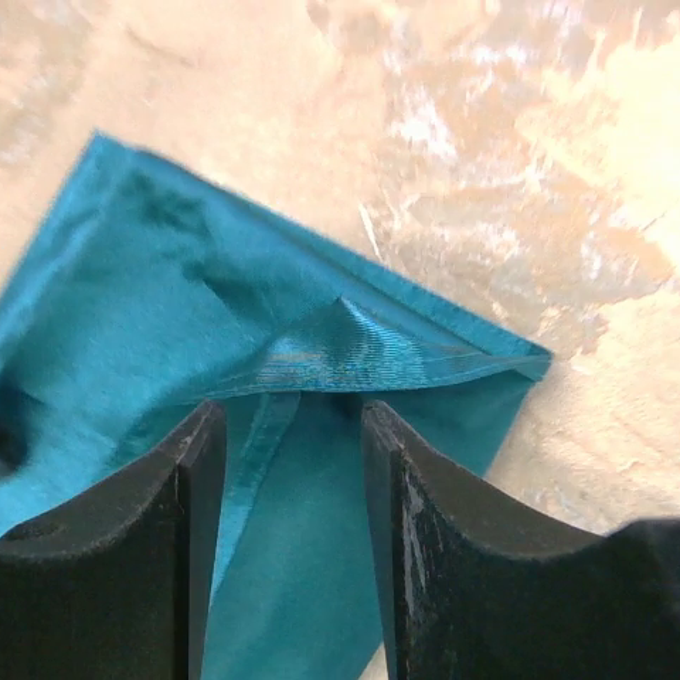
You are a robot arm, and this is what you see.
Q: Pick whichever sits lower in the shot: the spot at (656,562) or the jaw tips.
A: the spot at (656,562)
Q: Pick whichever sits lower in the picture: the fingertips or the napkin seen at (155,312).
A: the fingertips
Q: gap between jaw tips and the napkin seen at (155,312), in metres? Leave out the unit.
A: 0.087
